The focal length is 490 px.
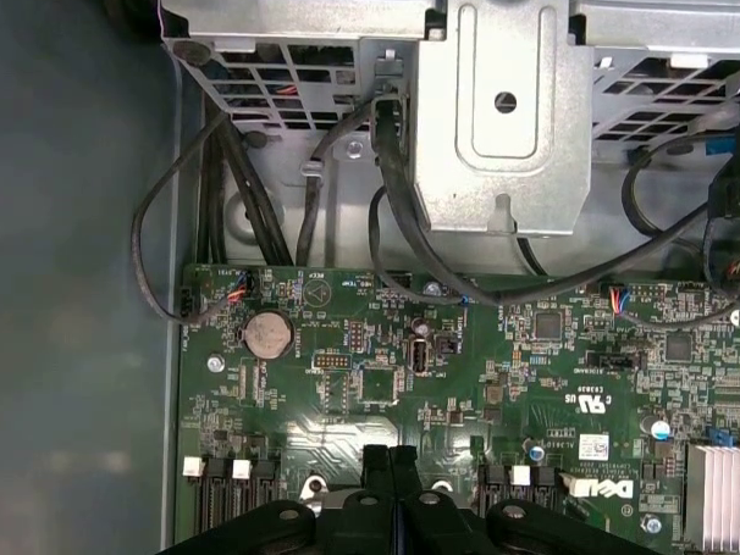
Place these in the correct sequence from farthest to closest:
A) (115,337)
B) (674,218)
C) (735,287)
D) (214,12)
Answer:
(674,218) → (735,287) → (115,337) → (214,12)

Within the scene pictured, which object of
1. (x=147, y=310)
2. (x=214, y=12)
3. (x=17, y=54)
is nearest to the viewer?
(x=17, y=54)

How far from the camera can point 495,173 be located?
0.434ft

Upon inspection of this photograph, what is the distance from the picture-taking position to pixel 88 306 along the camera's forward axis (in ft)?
0.48

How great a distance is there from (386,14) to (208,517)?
20.5cm

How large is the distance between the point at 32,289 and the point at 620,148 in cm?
23.9

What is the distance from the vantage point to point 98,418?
0.506 ft

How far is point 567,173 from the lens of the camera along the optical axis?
0.434ft

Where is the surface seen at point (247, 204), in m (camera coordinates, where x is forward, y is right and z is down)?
(0.222, -0.056, -0.034)

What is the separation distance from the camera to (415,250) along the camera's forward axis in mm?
156

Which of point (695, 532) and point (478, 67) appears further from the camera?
point (695, 532)

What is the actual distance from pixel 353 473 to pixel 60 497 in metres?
0.12

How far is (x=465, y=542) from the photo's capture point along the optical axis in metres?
0.09

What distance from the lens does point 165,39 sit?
0.14 m

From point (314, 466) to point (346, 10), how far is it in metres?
0.18

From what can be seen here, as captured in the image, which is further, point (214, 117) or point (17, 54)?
point (214, 117)

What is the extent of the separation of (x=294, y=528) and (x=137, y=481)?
11.3cm

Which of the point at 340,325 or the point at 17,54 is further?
the point at 340,325

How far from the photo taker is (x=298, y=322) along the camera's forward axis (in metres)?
0.21

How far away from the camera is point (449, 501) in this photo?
0.364ft

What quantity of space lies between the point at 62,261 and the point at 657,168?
0.25 metres

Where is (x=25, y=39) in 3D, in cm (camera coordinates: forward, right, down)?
(11.4, -8.3, -5.7)

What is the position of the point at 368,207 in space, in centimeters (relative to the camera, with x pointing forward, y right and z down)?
(22.8, -0.1, -3.3)
